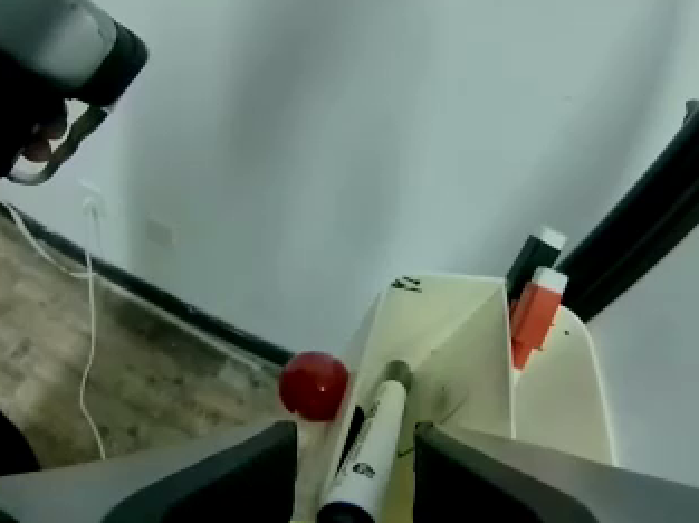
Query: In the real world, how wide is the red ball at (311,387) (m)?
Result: 0.028 m
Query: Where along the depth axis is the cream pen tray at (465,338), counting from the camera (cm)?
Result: 15.8 cm
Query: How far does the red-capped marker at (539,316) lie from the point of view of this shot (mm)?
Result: 127 mm
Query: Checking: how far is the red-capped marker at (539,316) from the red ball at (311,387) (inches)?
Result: 3.8 in
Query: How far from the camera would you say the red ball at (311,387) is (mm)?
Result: 132 mm
